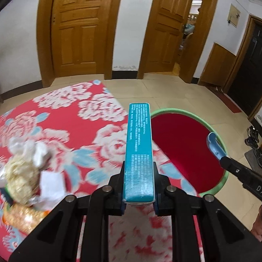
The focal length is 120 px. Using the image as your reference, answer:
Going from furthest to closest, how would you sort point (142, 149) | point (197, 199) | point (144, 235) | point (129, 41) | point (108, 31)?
point (129, 41)
point (108, 31)
point (144, 235)
point (142, 149)
point (197, 199)

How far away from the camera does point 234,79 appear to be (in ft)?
5.742

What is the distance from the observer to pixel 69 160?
175 millimetres

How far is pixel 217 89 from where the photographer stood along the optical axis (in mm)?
1911

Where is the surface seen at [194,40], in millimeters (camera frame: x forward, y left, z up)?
(1382, -963, 1462)

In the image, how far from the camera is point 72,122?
23.1 centimetres

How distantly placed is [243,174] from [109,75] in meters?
1.682

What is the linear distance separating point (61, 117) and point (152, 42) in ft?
6.093

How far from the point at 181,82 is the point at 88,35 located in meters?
1.624

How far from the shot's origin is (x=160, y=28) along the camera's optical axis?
133.2cm

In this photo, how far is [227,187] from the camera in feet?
2.218

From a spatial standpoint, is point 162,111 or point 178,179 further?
point 162,111

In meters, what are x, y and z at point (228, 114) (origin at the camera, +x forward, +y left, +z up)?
(1.410, -1.426, 0.258)

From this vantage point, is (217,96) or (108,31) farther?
(217,96)

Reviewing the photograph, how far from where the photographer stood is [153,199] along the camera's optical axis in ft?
0.223

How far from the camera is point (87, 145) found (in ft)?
0.649

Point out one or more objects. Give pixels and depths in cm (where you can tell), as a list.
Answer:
- orange packet (21, 215)
- teal box (139, 149): 9.2 cm
- flowered tablecloth (65, 125): 22.3 cm

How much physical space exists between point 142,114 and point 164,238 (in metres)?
0.156
